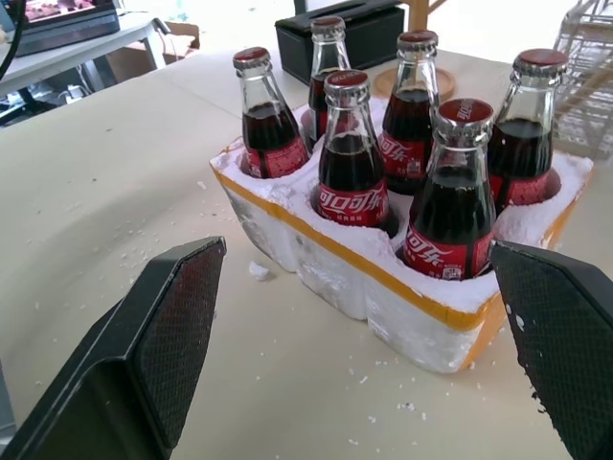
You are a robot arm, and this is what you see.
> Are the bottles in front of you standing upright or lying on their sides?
They are standing upright.
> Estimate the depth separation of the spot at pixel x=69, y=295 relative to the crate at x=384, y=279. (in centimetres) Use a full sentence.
Depth-wise, the spot at pixel x=69, y=295 exceeds the crate at x=384, y=279 by 16.4 cm.
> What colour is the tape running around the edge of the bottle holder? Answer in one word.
Orange
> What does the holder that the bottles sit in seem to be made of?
White polystyrene foam
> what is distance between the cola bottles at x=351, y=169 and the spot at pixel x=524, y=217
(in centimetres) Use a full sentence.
The direct distance between the cola bottles at x=351, y=169 and the spot at pixel x=524, y=217 works out to 10.9 cm.
